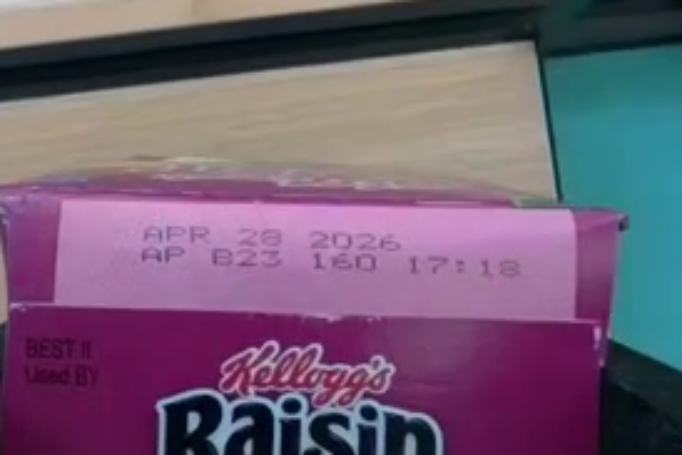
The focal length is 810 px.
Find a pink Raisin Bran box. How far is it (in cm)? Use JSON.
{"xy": [307, 339], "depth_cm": 8.8}
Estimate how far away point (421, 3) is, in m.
0.252
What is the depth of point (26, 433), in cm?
8.7
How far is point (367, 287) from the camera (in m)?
0.089
